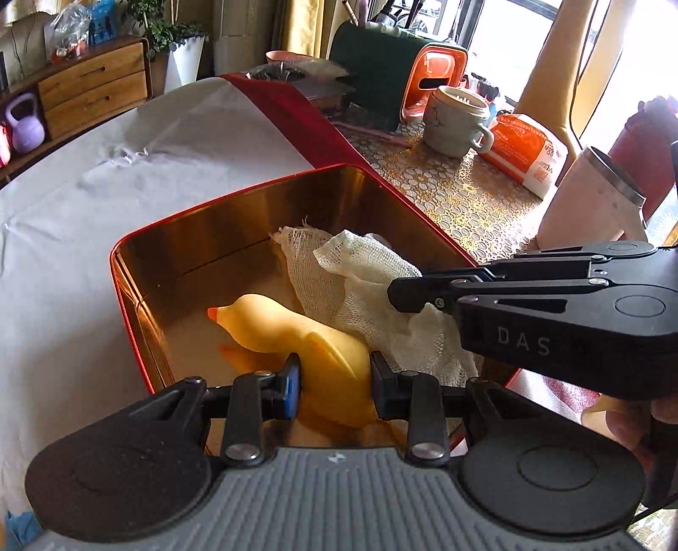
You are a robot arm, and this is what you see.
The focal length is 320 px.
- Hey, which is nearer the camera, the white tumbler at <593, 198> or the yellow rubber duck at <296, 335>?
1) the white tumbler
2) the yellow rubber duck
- 2)
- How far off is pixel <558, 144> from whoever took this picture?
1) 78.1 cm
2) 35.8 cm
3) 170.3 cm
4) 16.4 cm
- 2)
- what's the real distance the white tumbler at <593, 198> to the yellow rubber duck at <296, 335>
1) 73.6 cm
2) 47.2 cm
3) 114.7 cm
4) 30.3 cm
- 4)
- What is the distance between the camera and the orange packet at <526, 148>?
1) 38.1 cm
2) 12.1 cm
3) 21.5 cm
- 1)
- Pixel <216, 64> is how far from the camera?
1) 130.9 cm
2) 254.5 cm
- 1)
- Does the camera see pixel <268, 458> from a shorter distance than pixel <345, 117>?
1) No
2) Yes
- 2)
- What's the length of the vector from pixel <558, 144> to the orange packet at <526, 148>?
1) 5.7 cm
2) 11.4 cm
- 1)
